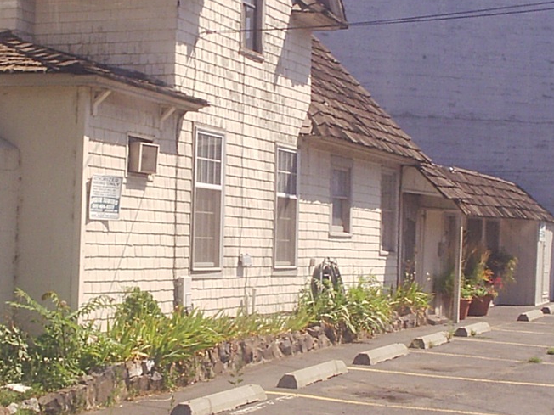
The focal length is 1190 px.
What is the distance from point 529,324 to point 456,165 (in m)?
12.1

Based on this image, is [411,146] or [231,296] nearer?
[231,296]

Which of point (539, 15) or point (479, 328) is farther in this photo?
point (539, 15)

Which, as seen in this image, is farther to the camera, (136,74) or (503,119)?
(503,119)

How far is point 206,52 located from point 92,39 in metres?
1.63

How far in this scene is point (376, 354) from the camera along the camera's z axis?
17000 millimetres

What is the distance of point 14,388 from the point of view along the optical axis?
11.3 metres

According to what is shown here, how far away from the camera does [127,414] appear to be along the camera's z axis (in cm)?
1179

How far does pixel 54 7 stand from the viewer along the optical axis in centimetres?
1530

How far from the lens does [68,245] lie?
12874mm

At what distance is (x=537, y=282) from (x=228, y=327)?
1945cm

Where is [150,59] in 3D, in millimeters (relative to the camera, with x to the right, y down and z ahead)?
(-1605, -1884, 15025)

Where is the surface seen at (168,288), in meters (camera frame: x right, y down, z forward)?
(-1.39, 1.05, 15.18)

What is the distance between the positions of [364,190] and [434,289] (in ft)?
15.4

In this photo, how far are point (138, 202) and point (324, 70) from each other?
8969 millimetres

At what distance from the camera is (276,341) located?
16.8 metres

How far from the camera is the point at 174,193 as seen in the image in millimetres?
15208

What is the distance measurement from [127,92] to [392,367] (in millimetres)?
5750

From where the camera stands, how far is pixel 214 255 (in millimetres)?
16507

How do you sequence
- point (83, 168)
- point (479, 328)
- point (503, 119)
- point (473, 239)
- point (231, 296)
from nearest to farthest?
1. point (83, 168)
2. point (231, 296)
3. point (479, 328)
4. point (473, 239)
5. point (503, 119)

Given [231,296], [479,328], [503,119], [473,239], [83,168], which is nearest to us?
[83,168]

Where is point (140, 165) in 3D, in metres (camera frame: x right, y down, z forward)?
(-1.60, -0.49, 13.87)

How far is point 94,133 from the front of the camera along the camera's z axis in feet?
42.7
